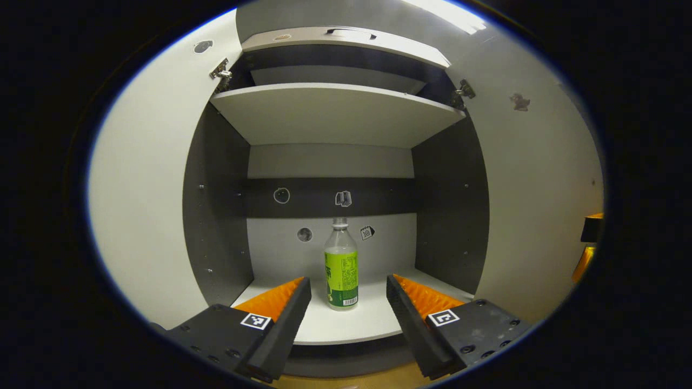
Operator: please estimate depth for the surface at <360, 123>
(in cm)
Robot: Close to 36.6 cm.
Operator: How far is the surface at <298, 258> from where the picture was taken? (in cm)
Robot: I'd say 43.3 cm.
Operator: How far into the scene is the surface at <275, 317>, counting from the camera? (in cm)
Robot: Roughly 8.0 cm.
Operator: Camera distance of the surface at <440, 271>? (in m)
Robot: The depth is 0.369 m.
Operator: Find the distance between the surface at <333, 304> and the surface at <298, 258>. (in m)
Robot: Roughly 0.188 m.
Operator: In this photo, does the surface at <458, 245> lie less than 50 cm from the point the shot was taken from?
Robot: Yes
